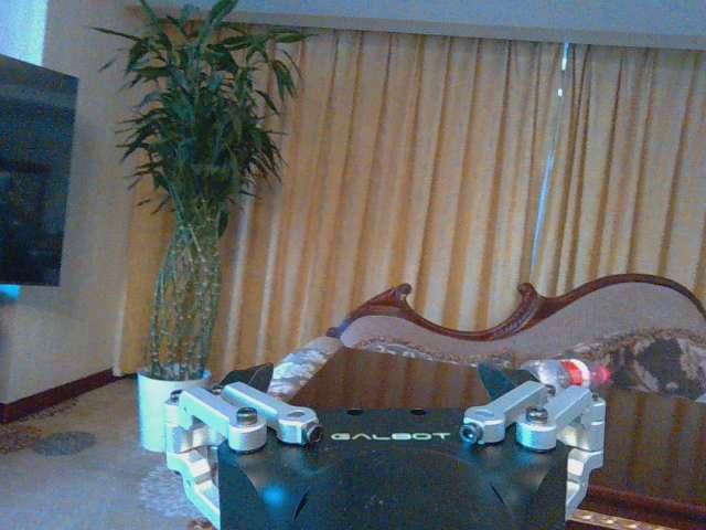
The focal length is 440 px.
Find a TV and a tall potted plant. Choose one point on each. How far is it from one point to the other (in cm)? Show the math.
TV: pixel (38, 96), depth ≈ 185.2 cm
Tall potted plant: pixel (200, 131), depth ≈ 192.5 cm
Difference in the image plane ≈ 68.7 cm
Depth difference = 192.5 − 185.2 = 7.3 cm
Straight-line distance = √(difference in the image plane² + depth difference²) = √(68.7² + 7.3²) = 69.1 cm
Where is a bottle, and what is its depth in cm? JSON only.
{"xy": [557, 372], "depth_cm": 71.0}
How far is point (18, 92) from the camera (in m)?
1.801
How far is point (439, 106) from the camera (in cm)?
255.3
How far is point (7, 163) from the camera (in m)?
1.791
